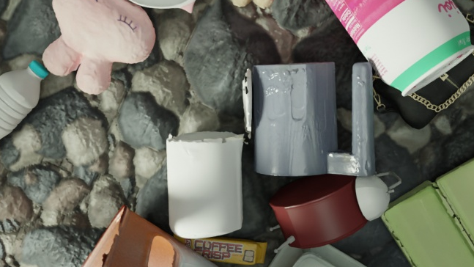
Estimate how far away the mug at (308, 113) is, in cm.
64.2
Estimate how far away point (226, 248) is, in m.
0.70
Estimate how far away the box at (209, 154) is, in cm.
66.5
